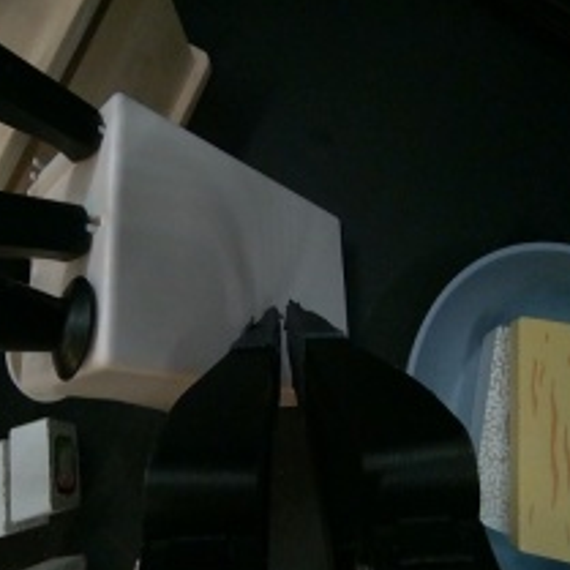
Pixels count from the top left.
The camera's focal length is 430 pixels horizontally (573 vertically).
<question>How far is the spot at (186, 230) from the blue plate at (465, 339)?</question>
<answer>About 15.3 centimetres</answer>
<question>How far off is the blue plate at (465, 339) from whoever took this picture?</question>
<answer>About 22.6 centimetres</answer>
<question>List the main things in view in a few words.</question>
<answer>Pale block with black handles, blue dish, yellow slab, small white boxy item, wooden-looking item, black gripper</answer>
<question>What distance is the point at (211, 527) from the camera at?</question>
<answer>About 7.1 centimetres</answer>
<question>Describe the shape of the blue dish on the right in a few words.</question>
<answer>Rounded, with a curved rim</answer>
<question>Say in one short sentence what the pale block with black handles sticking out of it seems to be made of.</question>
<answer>It seems to be made of smooth plastic or painted wood.</answer>
